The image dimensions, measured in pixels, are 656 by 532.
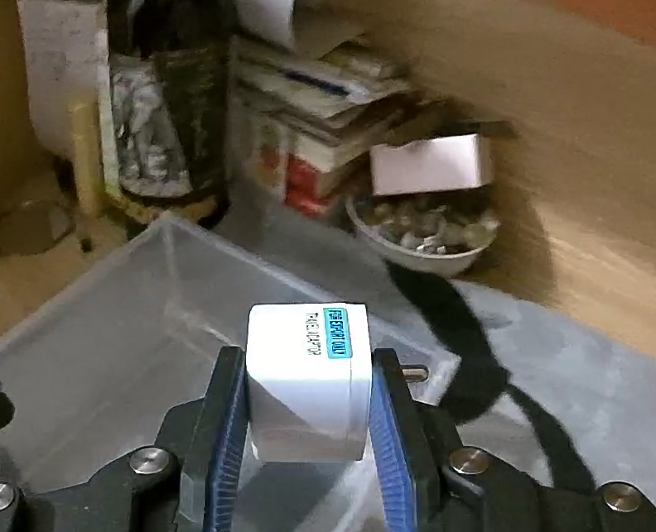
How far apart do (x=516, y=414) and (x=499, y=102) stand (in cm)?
21.3

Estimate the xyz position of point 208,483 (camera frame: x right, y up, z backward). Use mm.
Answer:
(-18, -34, -74)

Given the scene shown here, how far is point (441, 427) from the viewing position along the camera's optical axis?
9.0cm

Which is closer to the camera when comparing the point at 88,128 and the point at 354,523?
the point at 354,523

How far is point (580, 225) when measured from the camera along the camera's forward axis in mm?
349

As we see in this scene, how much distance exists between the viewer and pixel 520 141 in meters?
0.346

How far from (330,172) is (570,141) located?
0.563 feet

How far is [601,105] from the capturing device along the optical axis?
29.9 cm

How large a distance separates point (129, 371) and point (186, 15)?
0.635 ft

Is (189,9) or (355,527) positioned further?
(189,9)

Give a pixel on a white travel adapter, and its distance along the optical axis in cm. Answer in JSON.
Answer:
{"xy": [307, 383], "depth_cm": 11.0}

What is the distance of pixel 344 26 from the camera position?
359 millimetres

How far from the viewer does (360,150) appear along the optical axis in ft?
1.096

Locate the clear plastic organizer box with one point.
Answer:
(118,354)

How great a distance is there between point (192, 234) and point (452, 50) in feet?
0.753

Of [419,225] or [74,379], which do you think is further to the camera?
[419,225]

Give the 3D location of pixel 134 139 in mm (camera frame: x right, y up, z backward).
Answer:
(-108, 71, -266)

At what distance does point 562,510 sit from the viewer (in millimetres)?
68

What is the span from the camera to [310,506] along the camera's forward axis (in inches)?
8.79
